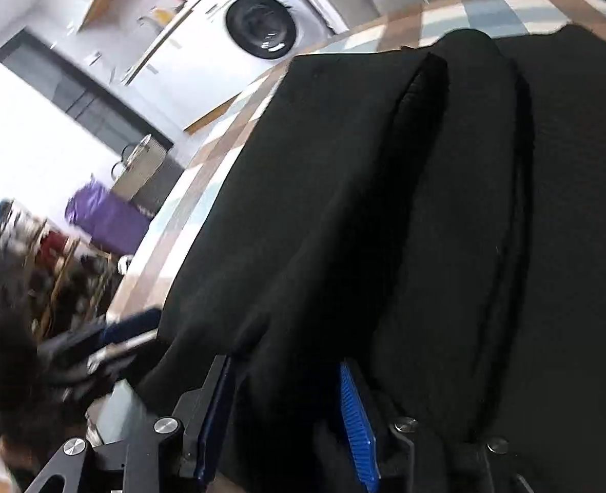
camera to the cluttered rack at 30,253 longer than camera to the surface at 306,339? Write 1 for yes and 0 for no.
1
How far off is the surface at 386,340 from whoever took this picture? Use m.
0.119 m
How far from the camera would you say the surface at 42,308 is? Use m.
1.319 m
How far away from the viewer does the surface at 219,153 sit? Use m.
0.448 m
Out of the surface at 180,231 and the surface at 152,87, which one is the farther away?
the surface at 152,87
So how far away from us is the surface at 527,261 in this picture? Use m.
0.104 m
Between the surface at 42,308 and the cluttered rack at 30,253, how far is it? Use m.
0.333 m
